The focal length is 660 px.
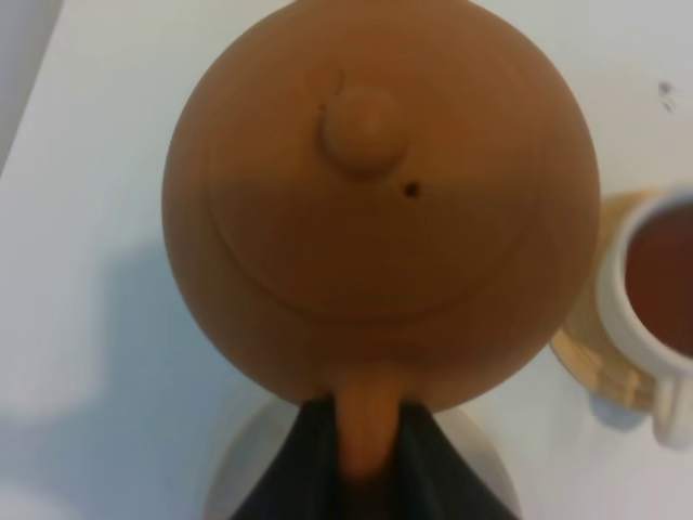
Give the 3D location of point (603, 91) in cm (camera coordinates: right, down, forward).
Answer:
(9.1, -5.7, 23.3)

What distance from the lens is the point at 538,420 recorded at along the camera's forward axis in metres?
0.215

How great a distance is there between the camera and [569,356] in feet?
0.685

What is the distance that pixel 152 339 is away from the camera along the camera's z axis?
10.14 inches

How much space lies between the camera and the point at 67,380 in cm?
26.1

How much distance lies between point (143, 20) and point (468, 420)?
0.209m

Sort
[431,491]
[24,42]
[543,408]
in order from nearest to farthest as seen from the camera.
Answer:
[431,491] < [543,408] < [24,42]

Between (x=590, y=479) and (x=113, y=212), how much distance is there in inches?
7.91

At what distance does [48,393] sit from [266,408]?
9.4cm

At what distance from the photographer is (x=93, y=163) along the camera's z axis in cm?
27.5

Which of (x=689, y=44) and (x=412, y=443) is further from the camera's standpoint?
(x=689, y=44)

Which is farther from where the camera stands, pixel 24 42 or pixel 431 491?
pixel 24 42

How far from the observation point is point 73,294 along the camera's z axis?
10.54 inches

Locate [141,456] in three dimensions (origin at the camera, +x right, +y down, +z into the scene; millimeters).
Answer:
(-76, 75, 248)

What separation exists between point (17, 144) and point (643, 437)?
266mm

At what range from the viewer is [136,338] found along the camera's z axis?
0.850 feet

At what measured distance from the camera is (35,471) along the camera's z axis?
0.256m

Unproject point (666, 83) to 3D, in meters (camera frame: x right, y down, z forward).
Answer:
(0.110, -0.059, 0.228)

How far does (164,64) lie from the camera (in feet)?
0.902

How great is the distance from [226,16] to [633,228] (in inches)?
7.01

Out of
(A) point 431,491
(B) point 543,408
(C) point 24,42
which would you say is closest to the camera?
(A) point 431,491

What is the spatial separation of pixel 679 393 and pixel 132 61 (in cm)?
23.8
